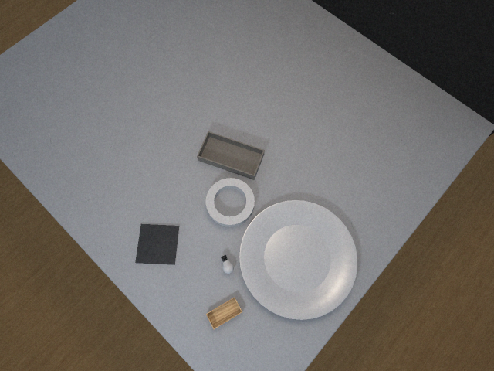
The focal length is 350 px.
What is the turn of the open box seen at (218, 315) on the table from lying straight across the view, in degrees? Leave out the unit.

30

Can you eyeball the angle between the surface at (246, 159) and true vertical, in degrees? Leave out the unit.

90

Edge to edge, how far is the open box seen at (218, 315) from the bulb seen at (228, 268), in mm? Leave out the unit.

51

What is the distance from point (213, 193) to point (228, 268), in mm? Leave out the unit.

177

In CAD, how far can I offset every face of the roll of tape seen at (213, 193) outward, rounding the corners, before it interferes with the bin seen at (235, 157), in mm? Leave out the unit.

19

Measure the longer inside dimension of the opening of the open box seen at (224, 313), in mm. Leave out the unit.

67

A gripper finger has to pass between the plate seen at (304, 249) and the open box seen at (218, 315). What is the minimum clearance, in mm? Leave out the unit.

34

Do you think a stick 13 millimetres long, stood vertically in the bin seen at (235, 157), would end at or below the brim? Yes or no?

Yes.

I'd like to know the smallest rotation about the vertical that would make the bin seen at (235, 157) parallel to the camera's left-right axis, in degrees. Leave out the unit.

20

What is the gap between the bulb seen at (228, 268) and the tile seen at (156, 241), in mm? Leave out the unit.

104

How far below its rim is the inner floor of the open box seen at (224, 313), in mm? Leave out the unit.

15

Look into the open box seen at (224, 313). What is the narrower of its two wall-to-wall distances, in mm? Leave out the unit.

32

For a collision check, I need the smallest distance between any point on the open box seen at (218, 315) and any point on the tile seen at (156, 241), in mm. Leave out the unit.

129

